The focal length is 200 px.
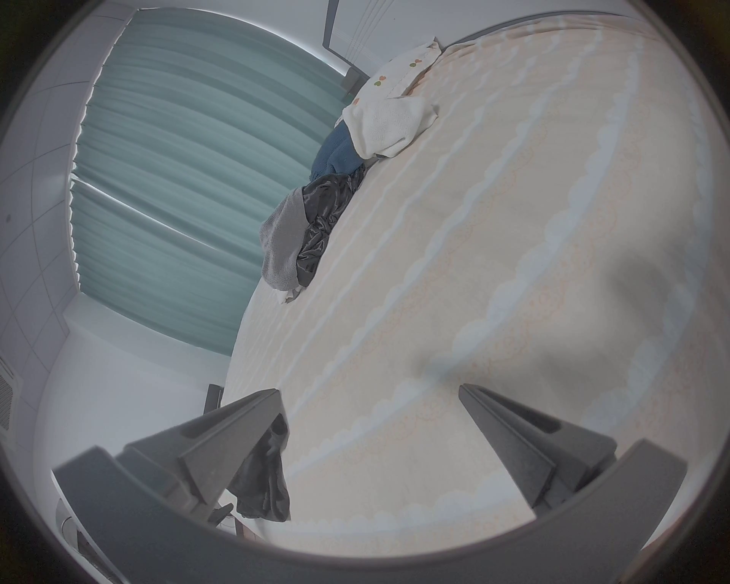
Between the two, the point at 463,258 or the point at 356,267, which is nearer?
the point at 463,258

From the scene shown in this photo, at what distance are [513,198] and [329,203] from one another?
0.35m

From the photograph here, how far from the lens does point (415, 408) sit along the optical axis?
116mm

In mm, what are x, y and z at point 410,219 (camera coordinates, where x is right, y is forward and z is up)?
(49, 199, 77)

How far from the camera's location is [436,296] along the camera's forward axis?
140mm

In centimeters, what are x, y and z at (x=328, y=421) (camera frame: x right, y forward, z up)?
(-3.7, 18.0, -13.2)

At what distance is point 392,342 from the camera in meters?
0.16

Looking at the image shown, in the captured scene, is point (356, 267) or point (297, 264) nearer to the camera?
point (356, 267)

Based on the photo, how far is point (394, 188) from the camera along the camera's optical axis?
0.837ft

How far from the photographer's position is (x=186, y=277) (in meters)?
1.56

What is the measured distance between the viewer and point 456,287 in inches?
5.07

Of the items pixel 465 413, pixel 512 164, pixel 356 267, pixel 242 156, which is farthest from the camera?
pixel 242 156

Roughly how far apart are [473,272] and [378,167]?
1.051 ft

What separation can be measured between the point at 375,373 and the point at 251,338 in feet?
2.54

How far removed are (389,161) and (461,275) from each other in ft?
0.93

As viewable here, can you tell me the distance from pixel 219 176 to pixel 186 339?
2.16 m

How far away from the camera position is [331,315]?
0.843ft

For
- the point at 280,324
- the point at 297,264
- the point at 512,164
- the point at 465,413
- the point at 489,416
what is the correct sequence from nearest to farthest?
the point at 489,416
the point at 465,413
the point at 512,164
the point at 297,264
the point at 280,324

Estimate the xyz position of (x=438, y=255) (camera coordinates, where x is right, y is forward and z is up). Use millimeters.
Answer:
(60, 152, 30)

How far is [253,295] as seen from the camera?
142.9 centimetres

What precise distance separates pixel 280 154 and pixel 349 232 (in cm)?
139.3

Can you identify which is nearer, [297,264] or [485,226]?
[485,226]

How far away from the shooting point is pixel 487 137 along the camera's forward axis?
14.5cm
